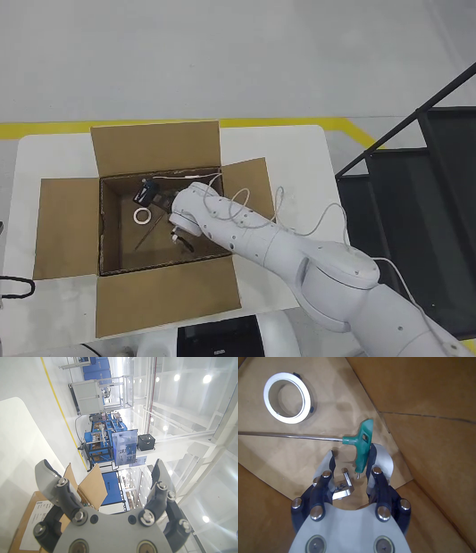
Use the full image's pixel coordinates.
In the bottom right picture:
estimated depth of the T-shaped hex key at x=364, y=444: 12.0cm.
distant one of the pin at x=343, y=485, the point at x=345, y=371: The pin at x=343, y=485.
measured depth of the point at x=355, y=436: 11.8cm.
farther one between the point at x=272, y=534 and the point at x=274, y=482: The point at x=274, y=482.
the point at x=388, y=440 camera range: 13.3cm.
depth of the point at x=327, y=416: 11.1cm.
the point at x=263, y=425 camera depth: 10.8cm.
